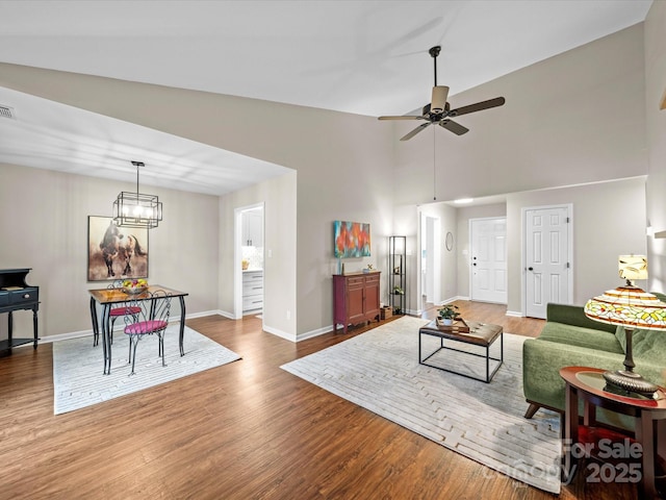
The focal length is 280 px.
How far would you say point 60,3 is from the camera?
166 centimetres

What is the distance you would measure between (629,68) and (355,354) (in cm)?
516

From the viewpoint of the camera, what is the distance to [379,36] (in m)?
2.76

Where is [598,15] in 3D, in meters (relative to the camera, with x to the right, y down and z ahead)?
(3.14, -2.77, 3.26)

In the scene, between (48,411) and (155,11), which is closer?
(155,11)

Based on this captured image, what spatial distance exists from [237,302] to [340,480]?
4.27 meters

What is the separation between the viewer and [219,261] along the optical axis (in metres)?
6.01

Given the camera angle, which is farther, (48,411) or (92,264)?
(92,264)

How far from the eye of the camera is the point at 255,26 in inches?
86.3

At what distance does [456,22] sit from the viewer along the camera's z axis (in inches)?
112

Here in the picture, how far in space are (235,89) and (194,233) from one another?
332cm

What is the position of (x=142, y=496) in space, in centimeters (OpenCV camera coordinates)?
(-109, 140, 157)

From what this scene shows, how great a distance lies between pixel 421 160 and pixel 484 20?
9.26 ft

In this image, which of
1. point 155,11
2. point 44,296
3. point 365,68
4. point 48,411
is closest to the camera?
point 155,11

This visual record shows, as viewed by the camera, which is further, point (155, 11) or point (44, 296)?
point (44, 296)

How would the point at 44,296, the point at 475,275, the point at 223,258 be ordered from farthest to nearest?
the point at 475,275 > the point at 223,258 > the point at 44,296

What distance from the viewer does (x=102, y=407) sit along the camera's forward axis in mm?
2434

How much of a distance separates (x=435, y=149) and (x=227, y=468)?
5.68m

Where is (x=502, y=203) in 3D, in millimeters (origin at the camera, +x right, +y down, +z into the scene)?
(4085, -1119, 6672)

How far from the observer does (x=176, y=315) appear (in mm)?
5285

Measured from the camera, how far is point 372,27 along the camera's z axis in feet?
8.50

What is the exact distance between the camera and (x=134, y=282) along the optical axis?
4.06 m

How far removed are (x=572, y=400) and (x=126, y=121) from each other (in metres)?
4.19
